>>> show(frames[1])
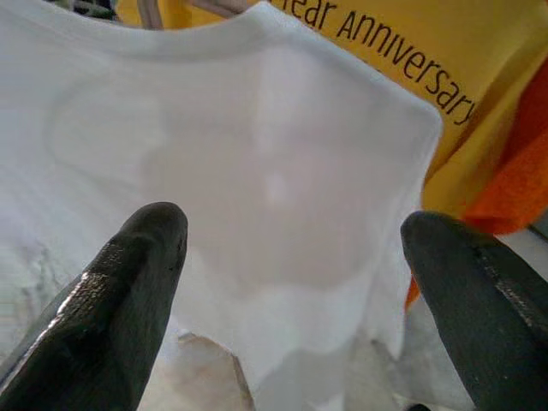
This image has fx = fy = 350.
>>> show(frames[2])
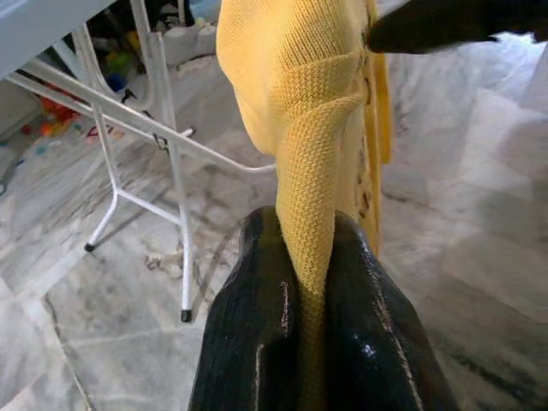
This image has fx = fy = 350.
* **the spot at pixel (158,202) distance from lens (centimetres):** 115.2
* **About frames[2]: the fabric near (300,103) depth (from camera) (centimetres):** 7.3
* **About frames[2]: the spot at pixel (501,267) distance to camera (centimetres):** 81.4
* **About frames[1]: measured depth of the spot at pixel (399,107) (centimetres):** 19.5
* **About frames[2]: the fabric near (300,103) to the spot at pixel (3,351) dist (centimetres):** 123.8
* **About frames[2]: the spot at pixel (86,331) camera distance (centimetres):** 92.4
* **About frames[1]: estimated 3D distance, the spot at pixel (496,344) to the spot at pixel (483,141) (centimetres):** 29.2
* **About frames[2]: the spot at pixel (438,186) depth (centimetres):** 92.2
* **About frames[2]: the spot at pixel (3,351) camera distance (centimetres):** 95.5
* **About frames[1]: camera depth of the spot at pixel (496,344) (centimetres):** 6.7
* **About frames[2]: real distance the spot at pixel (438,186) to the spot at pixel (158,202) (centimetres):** 85.4
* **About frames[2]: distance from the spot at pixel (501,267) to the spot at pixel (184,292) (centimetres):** 76.1
